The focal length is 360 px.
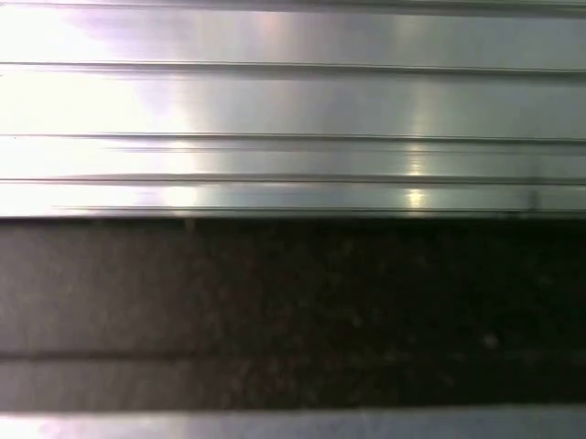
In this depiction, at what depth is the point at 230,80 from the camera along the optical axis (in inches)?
7.76

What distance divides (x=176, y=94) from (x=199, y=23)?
3.9 cm

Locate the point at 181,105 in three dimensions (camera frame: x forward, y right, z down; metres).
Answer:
(0.199, -0.061, -0.065)

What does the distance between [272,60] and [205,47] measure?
36 millimetres

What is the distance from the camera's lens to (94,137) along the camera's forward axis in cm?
20.4

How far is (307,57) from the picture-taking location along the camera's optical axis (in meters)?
0.194

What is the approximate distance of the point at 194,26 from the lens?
0.627ft

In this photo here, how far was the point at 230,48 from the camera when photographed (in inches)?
7.56

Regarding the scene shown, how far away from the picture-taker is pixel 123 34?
19.0 cm

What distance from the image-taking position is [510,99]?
20.5 cm

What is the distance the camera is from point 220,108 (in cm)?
20.1

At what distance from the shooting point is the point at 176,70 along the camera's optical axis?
194mm

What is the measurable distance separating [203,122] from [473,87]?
6.05 inches

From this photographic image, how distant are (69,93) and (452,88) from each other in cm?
21.3

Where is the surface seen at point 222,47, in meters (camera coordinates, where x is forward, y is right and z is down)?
(0.192, -0.038, -0.094)

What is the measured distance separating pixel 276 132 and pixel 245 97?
2.5 centimetres

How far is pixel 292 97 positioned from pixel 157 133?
0.259 feet

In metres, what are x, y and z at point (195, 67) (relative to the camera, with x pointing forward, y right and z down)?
(0.193, -0.052, -0.084)
